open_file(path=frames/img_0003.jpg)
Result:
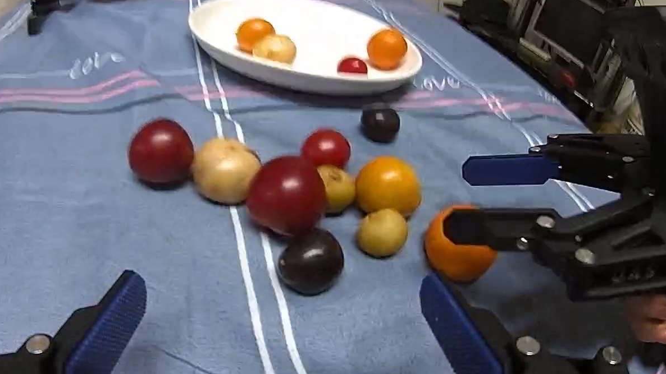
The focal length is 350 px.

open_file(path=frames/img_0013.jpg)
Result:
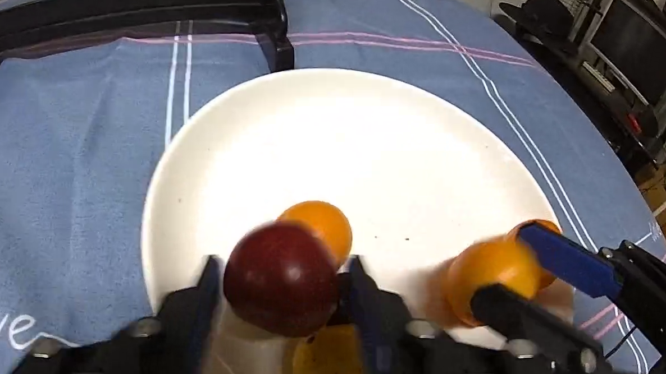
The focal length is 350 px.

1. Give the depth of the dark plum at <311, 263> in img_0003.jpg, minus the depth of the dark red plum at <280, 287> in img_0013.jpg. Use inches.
1.8 inches
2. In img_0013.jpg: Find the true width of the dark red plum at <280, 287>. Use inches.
about 1.6 inches
